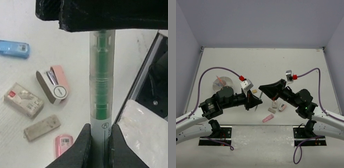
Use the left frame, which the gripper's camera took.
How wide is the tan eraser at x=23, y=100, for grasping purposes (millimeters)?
It measures about 33 millimeters.
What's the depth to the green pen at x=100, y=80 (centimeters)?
Roughly 10.8 centimeters from the viewpoint.
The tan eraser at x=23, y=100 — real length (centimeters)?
5.6 centimeters, roughly.
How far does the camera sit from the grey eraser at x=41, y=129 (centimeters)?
Around 38.9 centimeters.
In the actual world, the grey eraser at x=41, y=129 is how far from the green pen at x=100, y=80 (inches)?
Somewhere around 12.0 inches.
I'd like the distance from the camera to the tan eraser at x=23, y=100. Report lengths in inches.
The camera is 15.3 inches from the tan eraser at x=23, y=100.
